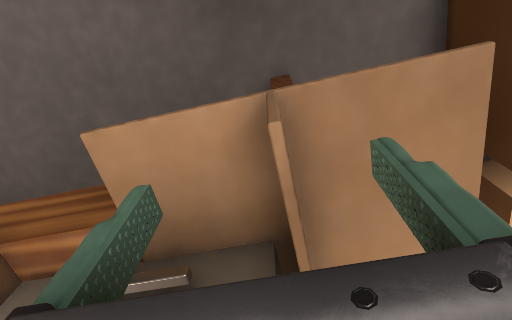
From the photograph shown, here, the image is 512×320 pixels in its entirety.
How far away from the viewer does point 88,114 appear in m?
0.998

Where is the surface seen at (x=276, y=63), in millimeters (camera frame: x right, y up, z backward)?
(63, 295, -916)

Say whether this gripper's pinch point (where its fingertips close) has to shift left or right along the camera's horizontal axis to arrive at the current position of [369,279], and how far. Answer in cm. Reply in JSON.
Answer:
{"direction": "right", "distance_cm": 2.0}

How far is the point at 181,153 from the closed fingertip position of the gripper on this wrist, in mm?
117

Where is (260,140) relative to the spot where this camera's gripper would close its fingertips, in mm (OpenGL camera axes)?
(2, 26, -91)

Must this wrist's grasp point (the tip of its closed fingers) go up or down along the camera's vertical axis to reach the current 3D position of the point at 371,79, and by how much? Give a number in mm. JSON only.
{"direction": "up", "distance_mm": 69}

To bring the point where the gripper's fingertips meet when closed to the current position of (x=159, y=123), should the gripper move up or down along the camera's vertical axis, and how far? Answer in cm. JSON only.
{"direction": "up", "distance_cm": 3.9}

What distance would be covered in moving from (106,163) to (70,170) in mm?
1002

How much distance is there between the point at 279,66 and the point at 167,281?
0.791 metres

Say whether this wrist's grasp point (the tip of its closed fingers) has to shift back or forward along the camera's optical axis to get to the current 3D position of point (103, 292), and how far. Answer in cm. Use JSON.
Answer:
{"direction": "back", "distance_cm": 4.9}

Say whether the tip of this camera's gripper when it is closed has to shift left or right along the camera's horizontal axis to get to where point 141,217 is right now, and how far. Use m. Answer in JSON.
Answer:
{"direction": "left", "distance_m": 0.055}

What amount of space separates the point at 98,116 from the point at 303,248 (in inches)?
39.28

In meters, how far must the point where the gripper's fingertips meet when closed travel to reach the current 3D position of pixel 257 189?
0.112

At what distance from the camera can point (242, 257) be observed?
27.2 centimetres

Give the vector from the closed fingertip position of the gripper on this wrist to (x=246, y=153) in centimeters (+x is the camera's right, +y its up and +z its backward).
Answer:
(-1.0, 1.5, -9.6)

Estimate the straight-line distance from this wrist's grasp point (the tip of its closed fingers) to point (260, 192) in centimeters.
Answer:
11.4

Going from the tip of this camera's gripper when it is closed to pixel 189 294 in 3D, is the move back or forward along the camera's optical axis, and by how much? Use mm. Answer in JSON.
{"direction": "back", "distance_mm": 88}

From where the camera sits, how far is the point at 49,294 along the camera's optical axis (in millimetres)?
94

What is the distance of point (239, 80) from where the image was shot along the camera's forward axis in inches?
37.02

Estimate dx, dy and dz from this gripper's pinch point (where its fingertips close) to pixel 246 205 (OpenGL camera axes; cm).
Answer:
(-1.0, -3.1, -11.8)
